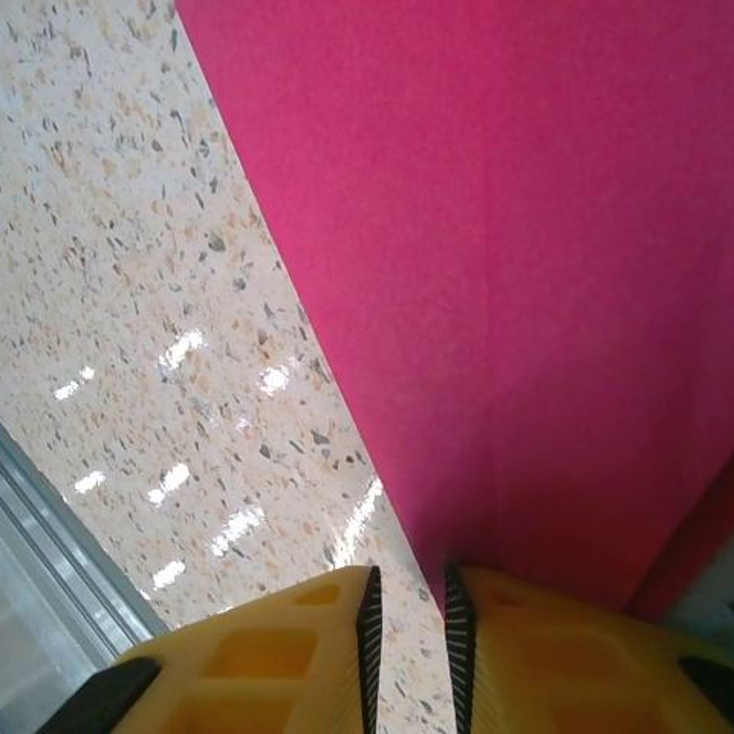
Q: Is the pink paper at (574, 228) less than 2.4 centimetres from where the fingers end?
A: Nope
